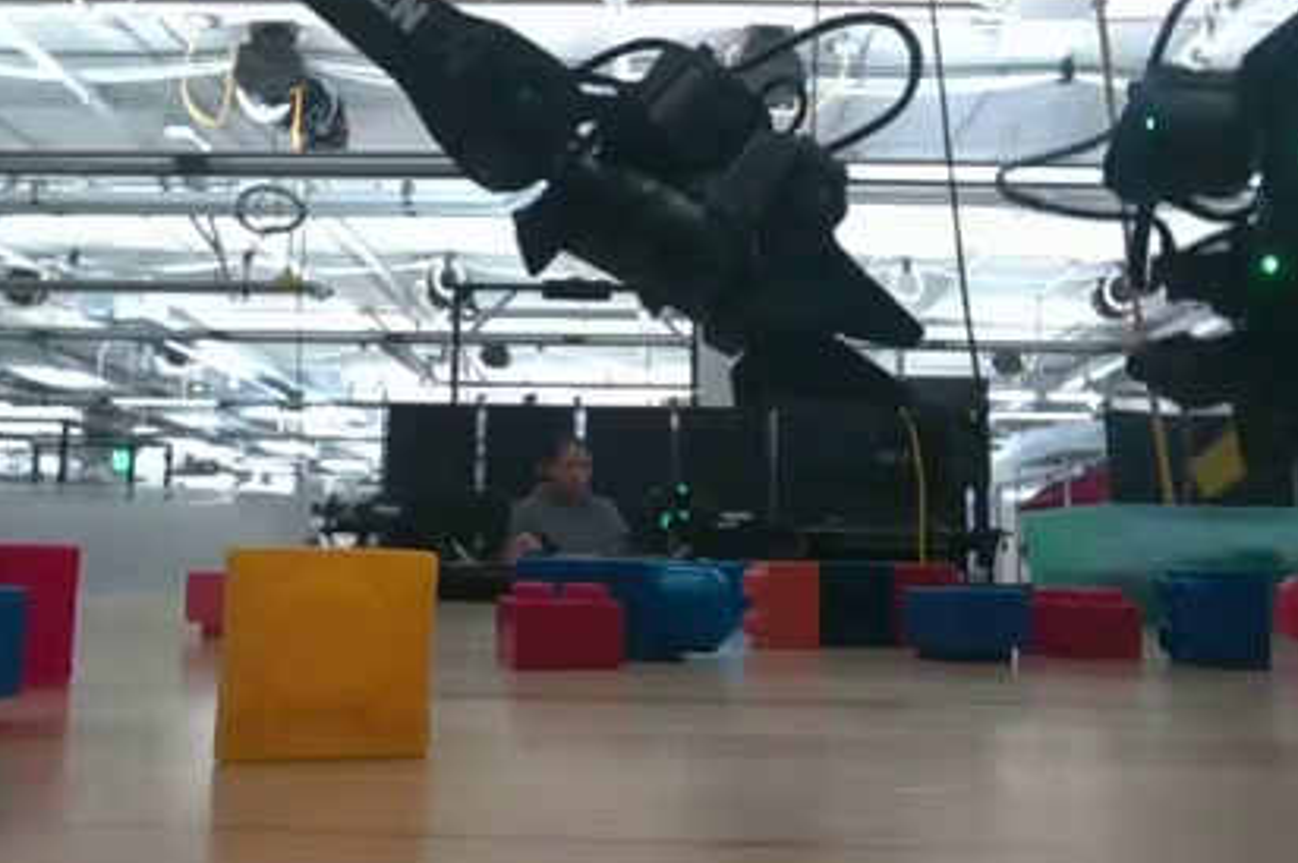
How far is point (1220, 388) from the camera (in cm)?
52.0
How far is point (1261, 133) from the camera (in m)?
0.535
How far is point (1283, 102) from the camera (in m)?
0.527
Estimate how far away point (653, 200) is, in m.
0.513
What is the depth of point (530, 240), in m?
0.535
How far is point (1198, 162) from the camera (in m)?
0.532
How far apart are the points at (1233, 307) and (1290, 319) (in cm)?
3.5
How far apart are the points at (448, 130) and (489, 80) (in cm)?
4.2
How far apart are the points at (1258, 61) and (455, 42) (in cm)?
39.3
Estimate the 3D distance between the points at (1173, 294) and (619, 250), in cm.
31.9
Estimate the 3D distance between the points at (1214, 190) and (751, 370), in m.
0.264
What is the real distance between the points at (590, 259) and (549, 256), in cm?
3.0
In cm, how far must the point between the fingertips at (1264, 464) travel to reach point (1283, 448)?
1.5
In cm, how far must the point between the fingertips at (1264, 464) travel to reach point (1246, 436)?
2.7
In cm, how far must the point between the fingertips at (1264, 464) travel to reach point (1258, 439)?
3.0
